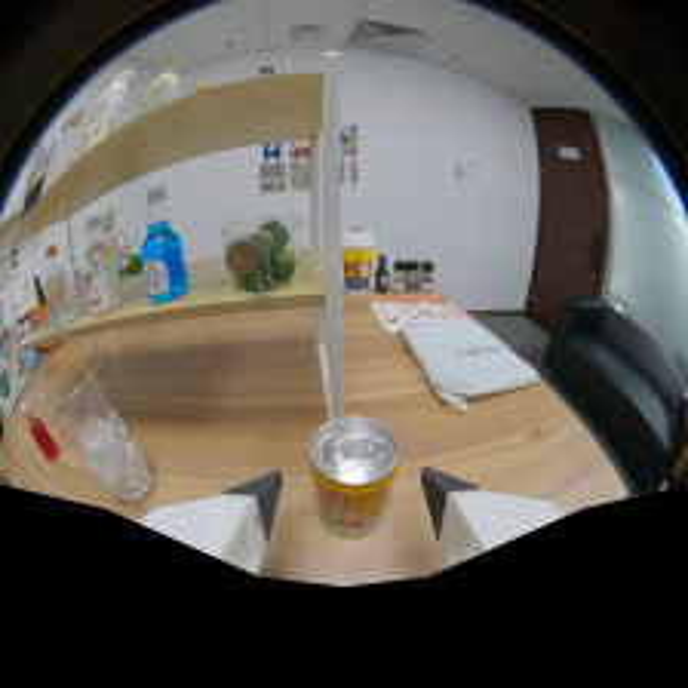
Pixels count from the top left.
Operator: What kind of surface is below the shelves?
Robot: It is a tabletop with a light brown wood-grain finish.
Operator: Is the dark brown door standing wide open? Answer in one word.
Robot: No
Operator: For this image, determine the depth of the shelf at (185,308). Use meters. Digits only.
Robot: 0.176
Operator: How far is the blue bottle at (164,253) from where the picture was taken? Use meters. Digits only.
Robot: 0.167
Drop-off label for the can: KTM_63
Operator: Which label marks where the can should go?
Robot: The can should go to the spot labelled KTM_63.
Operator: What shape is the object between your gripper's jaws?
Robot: It is a cylinder.
